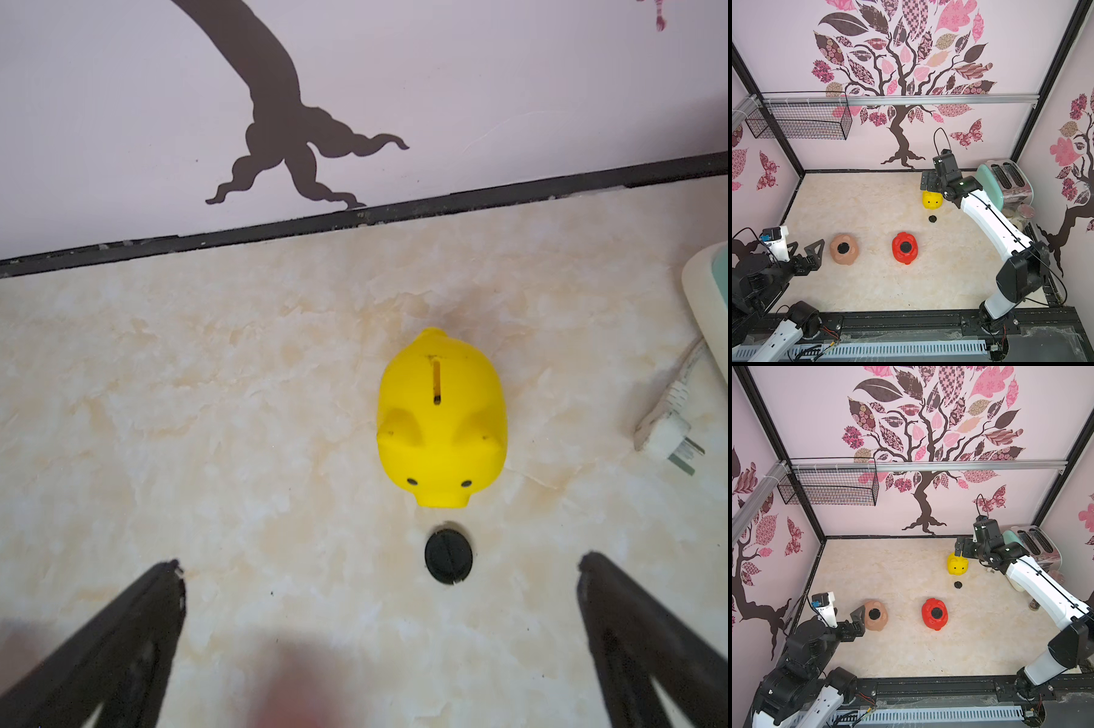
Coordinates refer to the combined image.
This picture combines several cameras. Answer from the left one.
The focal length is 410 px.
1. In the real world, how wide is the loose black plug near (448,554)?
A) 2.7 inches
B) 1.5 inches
B
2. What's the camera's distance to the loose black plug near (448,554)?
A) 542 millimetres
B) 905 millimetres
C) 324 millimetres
C
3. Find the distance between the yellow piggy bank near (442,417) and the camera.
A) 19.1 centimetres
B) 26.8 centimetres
B
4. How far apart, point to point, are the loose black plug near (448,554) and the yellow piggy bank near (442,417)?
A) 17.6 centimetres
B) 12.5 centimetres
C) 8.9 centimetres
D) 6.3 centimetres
B
